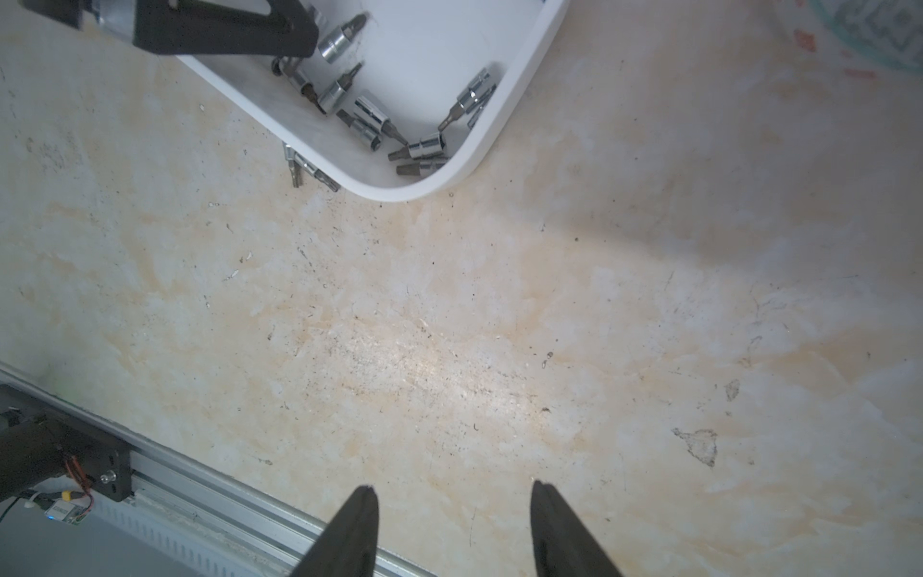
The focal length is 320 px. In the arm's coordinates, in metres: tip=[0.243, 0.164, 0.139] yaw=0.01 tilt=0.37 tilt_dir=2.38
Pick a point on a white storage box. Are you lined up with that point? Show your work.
White storage box: at (424, 44)
Going straight down, the gripper lands at: (509, 344)
Offset right in the image ≈ -0.057 m
Offset up in the image ≈ 0.172 m
Image right, in the arm's axes = (cos(yaw), sin(yaw)) = (cos(0.01), sin(0.01)) = (1.000, 0.010)
Image up, in the arm's axes = (-sin(yaw), cos(yaw)) = (-0.010, 1.000)
Move = offset right × image right + offset up × image up = -0.057 × (1.000, 0.010) + 0.172 × (-0.010, 1.000) = (-0.059, 0.171) m
Goal = tip + move = (0.243, 0.164) + (-0.059, 0.171) = (0.184, 0.335) m
Length of the move = √((-0.059)² + 0.171²) = 0.181 m
Lined up (within 0.02 m)? 0.181 ≥ 0.02, so no
